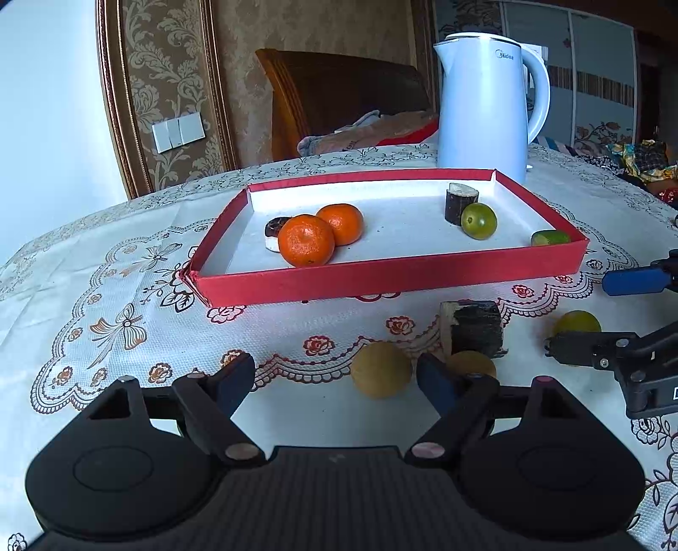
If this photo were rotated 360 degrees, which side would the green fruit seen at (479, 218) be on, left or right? right
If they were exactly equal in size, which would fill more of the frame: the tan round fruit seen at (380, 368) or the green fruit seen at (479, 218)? the tan round fruit
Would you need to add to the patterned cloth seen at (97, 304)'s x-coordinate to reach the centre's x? yes
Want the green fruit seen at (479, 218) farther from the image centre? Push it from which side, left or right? left
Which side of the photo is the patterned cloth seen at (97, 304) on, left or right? left
